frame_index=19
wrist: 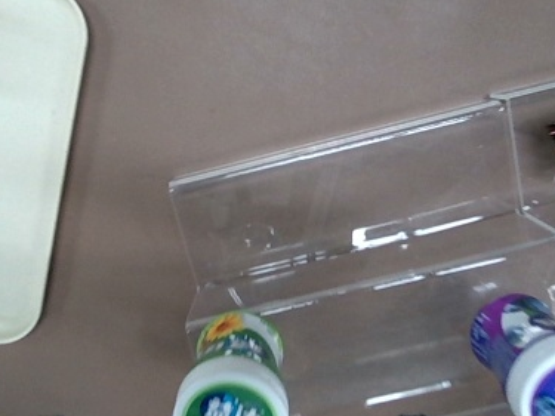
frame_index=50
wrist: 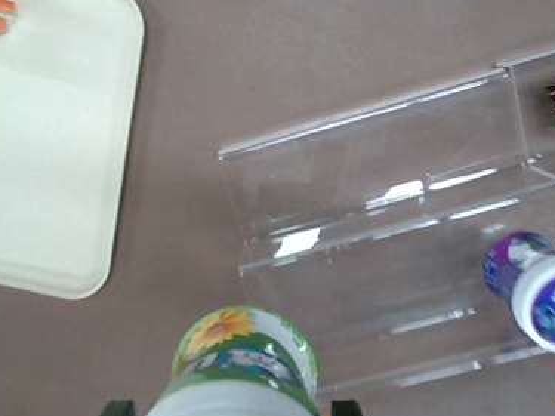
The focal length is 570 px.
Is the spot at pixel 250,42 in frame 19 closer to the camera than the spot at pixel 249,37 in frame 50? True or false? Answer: true
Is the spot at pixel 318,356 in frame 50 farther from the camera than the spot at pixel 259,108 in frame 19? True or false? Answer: true
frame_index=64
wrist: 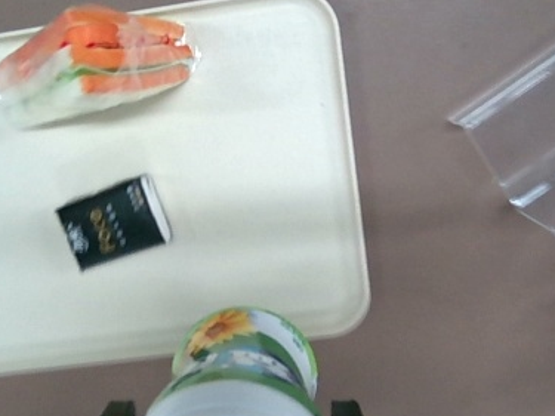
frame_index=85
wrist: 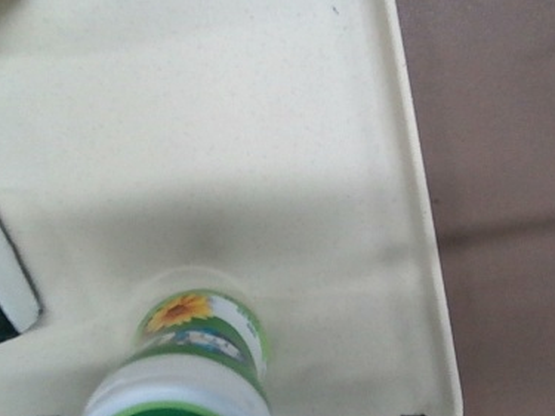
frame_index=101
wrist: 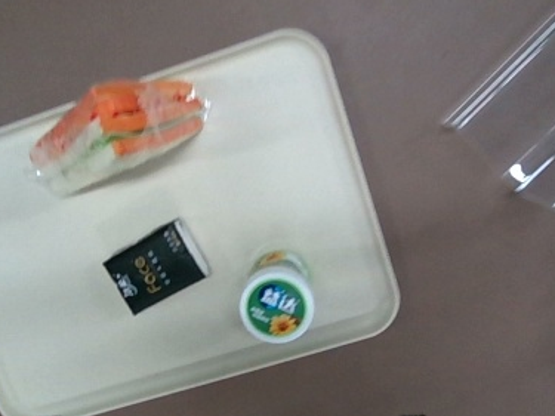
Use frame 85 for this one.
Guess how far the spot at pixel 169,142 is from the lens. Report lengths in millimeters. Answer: about 209 millimeters
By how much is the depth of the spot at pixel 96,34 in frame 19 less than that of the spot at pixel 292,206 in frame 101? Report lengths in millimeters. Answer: 87 millimeters
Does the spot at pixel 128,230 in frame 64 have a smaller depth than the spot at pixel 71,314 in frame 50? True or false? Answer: true
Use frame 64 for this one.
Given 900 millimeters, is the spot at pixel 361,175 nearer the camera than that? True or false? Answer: true
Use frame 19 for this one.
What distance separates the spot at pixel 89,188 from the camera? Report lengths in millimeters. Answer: about 418 millimeters
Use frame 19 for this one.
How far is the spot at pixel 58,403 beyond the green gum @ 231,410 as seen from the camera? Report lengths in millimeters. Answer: about 185 millimeters
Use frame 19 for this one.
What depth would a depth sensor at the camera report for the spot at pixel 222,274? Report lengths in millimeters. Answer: about 427 millimeters
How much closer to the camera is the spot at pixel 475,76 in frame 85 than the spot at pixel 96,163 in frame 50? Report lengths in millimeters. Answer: 281 millimeters
